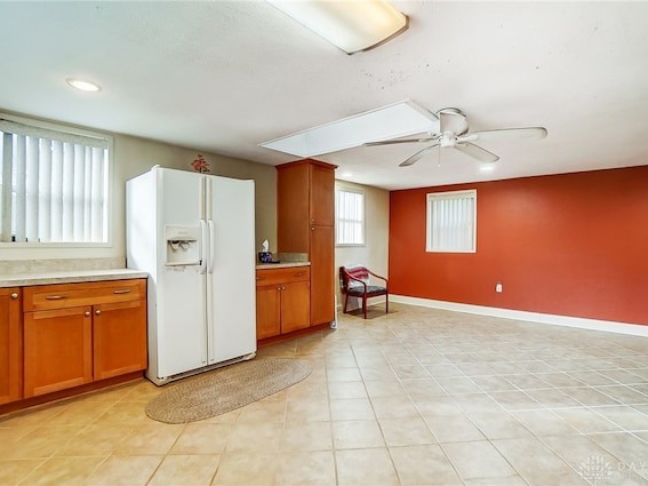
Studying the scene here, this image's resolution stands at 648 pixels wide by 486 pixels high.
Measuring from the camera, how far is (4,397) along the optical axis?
2278mm

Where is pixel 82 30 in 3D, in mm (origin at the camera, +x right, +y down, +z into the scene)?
(-1225, -1084, 1715)

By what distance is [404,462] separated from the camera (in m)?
1.77

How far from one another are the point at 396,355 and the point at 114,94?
3402 millimetres

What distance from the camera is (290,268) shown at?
4029mm

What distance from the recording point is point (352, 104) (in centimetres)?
252

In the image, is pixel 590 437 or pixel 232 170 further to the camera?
pixel 232 170

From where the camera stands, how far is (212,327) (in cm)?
307

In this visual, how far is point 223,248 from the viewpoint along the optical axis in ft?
10.4

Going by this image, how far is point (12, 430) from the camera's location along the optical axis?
2.17 metres

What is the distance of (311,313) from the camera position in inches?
168

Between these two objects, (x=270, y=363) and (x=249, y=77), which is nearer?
(x=249, y=77)

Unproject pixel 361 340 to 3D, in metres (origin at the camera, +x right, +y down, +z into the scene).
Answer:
(0.48, 1.21, 4.02)

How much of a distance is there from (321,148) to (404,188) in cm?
290

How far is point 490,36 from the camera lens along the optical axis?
5.40 ft

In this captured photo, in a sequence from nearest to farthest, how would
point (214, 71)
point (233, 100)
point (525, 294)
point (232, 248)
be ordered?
point (214, 71)
point (233, 100)
point (232, 248)
point (525, 294)

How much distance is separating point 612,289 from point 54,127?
673cm

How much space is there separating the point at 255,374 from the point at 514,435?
2.09 meters

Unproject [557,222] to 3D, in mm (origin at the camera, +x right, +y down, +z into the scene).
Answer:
(3532, -311, 4733)

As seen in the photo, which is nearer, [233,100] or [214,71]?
[214,71]

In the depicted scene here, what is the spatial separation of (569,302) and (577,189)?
167 centimetres

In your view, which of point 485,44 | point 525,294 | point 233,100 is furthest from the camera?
point 525,294

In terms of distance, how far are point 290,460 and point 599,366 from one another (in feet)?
10.5
